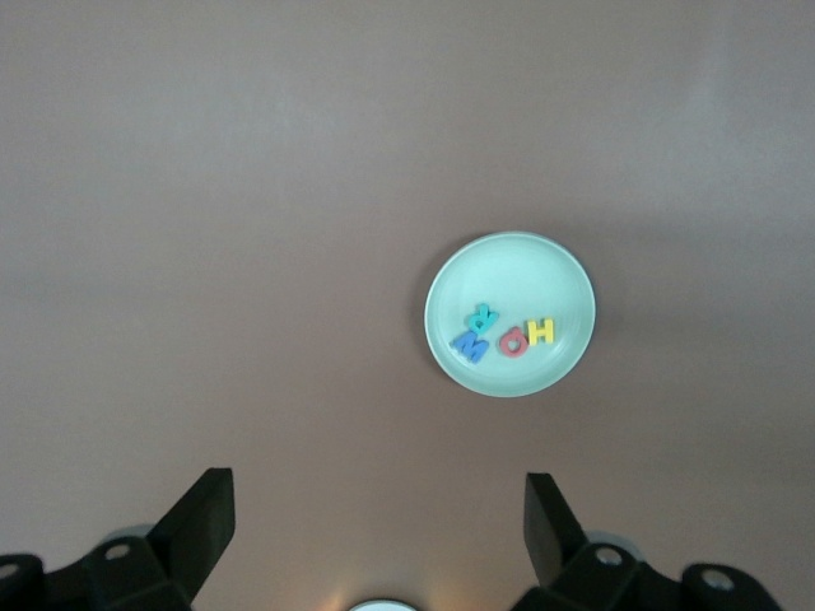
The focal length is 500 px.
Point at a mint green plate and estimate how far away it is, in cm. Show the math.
Position in the image: (516, 273)
Edges: (425, 314), (595, 314)
Apparent span = 595 - 425 = 170 px
True span ≈ 20.1 cm
Distance = focal length × true span / apparent span = 500 × 20.1 / 170 = 59.1 cm
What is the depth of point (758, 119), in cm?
54.1
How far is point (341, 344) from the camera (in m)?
0.619
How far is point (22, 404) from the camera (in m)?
0.649
